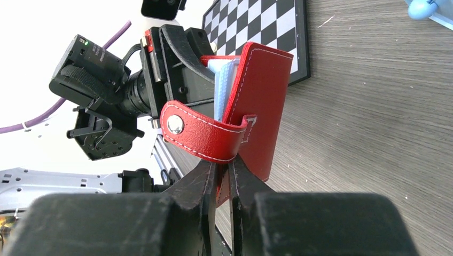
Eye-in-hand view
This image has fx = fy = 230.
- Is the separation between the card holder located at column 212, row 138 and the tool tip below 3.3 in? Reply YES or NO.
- YES
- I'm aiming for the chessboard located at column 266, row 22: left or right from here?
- I'm going with right.
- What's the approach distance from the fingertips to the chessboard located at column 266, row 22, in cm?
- Roughly 30.2 cm ahead of the tips.
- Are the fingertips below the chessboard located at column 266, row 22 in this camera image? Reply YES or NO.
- YES.
